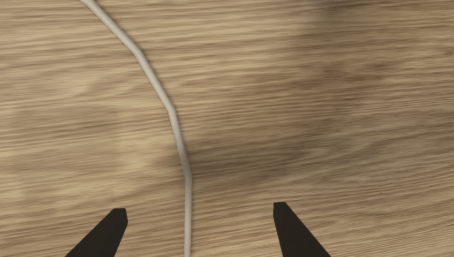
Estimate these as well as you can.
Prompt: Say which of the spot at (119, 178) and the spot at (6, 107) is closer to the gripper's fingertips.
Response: The spot at (119, 178) — that one's closer.

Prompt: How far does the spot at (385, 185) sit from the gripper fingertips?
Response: The fingertips are 136 millimetres from the spot at (385, 185).

